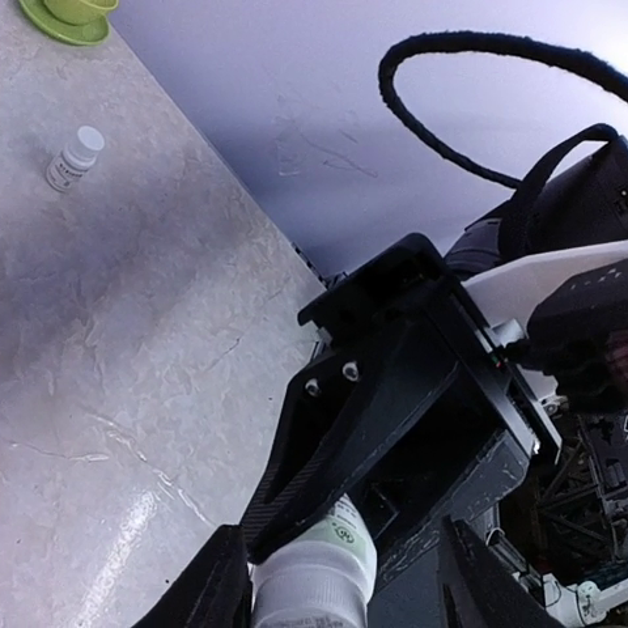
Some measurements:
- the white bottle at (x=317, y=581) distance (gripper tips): 0.01 metres
